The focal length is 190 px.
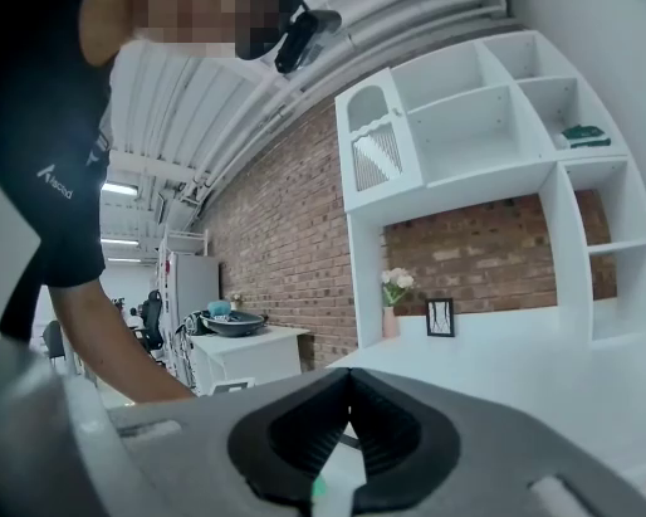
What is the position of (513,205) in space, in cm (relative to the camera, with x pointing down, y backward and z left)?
(-24.1, -55.9, -79.3)

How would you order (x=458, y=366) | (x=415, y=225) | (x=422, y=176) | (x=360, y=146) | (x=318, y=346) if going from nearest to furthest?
(x=458, y=366) → (x=422, y=176) → (x=360, y=146) → (x=415, y=225) → (x=318, y=346)

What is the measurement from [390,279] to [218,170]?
2.52 m

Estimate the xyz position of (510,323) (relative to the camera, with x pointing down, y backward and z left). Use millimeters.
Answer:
(238, -476, -685)

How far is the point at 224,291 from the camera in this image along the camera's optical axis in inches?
92.75

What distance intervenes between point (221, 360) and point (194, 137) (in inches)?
108.20

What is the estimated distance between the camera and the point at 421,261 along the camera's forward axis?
2.708 feet

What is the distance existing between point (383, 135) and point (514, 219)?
2.139 ft

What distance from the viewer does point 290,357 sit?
1130 millimetres

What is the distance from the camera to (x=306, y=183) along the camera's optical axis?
1.45 m

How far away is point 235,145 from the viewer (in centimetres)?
188.7

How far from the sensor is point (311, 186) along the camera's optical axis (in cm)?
141.0

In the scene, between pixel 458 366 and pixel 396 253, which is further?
pixel 396 253

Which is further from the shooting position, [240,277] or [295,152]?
[240,277]

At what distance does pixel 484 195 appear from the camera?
0.55 metres

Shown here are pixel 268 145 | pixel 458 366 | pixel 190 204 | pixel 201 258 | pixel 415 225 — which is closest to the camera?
pixel 458 366

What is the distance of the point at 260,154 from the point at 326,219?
1431 millimetres

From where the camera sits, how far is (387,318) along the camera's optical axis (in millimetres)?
785

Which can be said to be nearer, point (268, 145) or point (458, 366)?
point (458, 366)

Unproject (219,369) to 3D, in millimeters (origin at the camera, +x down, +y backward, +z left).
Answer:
(620, -948, 613)

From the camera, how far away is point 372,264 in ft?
2.69

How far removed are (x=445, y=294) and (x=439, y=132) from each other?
2.401 feet

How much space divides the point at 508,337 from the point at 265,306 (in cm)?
171.2
